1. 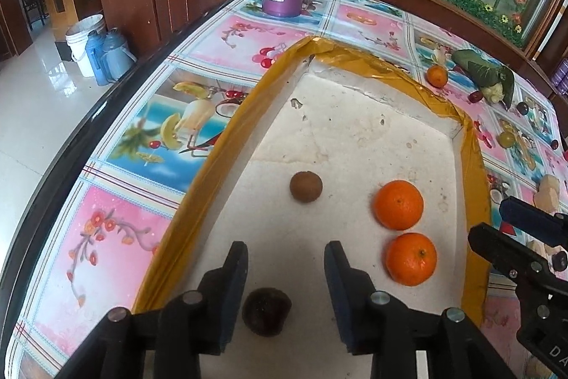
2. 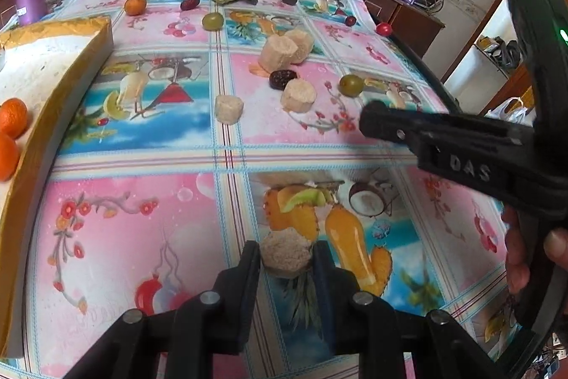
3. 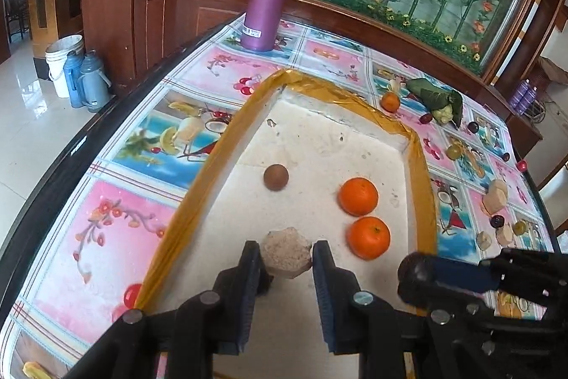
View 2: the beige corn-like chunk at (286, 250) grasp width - 0.023 m.
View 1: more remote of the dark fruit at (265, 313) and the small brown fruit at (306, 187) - The small brown fruit.
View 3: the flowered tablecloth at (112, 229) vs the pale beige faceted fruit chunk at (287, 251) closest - The pale beige faceted fruit chunk.
